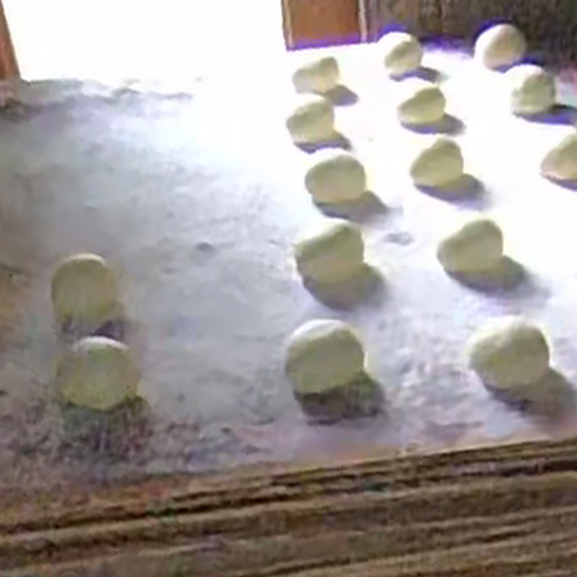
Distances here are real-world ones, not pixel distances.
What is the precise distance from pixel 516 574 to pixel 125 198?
1.028 feet

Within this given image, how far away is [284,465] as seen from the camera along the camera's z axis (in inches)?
16.51

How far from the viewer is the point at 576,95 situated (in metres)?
0.67

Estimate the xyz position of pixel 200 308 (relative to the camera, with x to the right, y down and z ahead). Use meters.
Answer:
(-0.042, 0.010, 0.521)

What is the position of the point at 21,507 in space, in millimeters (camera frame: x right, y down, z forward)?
(-104, 86, 425)

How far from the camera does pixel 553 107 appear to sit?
66.6 cm

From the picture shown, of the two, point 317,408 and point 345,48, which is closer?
point 317,408

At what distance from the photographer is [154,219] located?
60.5cm

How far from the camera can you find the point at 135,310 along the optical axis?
51.9cm

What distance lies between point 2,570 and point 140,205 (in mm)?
242

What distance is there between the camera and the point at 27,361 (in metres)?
0.49

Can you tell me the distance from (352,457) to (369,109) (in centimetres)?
32.8

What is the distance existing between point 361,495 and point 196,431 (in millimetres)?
74

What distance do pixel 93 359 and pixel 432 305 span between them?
15.7 centimetres

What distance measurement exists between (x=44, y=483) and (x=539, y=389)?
204 mm

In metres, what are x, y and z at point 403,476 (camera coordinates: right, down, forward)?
(0.045, 0.074, 0.422)

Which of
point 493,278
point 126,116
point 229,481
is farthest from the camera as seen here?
point 126,116

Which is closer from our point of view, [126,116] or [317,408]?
[317,408]

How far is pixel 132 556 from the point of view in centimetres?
43.9

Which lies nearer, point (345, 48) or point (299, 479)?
point (299, 479)

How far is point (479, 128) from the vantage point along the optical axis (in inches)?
25.68

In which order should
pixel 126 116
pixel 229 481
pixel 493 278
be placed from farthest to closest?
pixel 126 116, pixel 493 278, pixel 229 481

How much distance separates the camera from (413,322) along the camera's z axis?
1.603 ft
